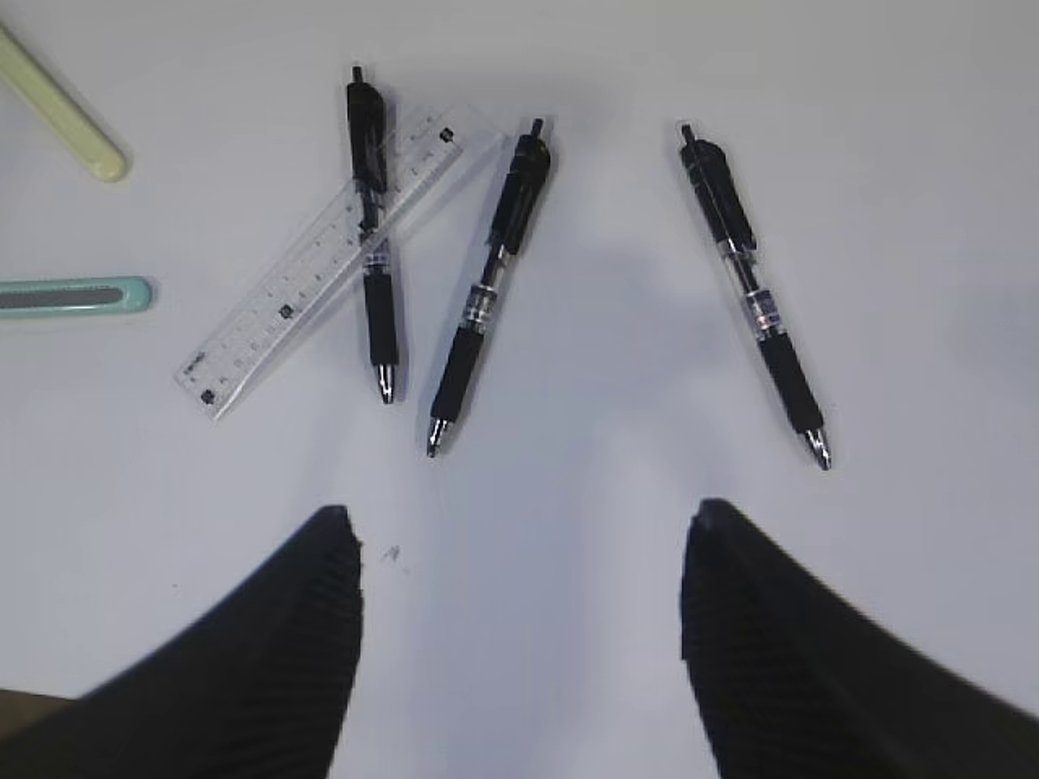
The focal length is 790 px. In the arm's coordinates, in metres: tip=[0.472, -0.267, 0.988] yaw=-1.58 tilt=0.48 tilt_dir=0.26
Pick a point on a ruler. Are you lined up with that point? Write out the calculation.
Ruler: pixel (434, 142)
Where the gripper would land: (573, 440)
Gap right in the picture: about -0.057 m
Gap up in the picture: about 0.122 m
Picture right, in the arm's axes = (cos(yaw), sin(yaw)) = (cos(-1.58), sin(-1.58)) = (-0.009, -1.000)
Picture up, in the arm's axes = (-sin(yaw), cos(yaw)) = (1.000, -0.009)
Move = gap right * picture right + gap up * picture up = -0.057 * (-0.009, -1.000) + 0.122 * (1.000, -0.009) = (0.123, 0.056) m
New position = tip + move = (0.472, -0.267) + (0.123, 0.056) = (0.595, -0.211) m
Length of the move = sqrt(0.123^2 + 0.056^2) = 0.135 m
Lined up (within 0.02 m)? 0.135 >= 0.02, so no
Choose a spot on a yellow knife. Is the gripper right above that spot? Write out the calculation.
Yellow knife: pixel (20, 68)
Where the gripper would land: (573, 440)
Gap right in the picture: about -0.251 m
Gap up in the picture: about 0.167 m
Picture right, in the arm's axes = (cos(yaw), sin(yaw)) = (cos(-1.58), sin(-1.58)) = (-0.009, -1.000)
Picture up, in the arm's axes = (-sin(yaw), cos(yaw)) = (1.000, -0.009)
Move = gap right * picture right + gap up * picture up = -0.251 * (-0.009, -1.000) + 0.167 * (1.000, -0.009) = (0.169, 0.249) m
New position = tip + move = (0.472, -0.267) + (0.169, 0.249) = (0.641, -0.018) m
Length of the move = sqrt(0.169^2 + 0.249^2) = 0.301 m
Lined up (within 0.02 m)? 0.301 >= 0.02, so no
